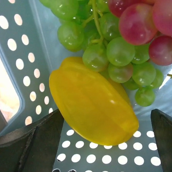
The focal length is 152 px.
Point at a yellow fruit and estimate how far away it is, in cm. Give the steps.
Pixel: (93, 104)
Opposite edges: (56, 69), (129, 138)
Span in pixels = sqrt((129 - 56)^2 + (138 - 69)^2) = 100 px
Real span: about 8.7 cm
Depth = focal length * real span / span in pixels = 152 * 8.7 / 100 = 13.2 cm
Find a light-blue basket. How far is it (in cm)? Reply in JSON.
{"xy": [27, 62], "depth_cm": 14.1}
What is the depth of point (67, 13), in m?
0.105
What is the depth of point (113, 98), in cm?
12.0
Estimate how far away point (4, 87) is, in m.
0.177
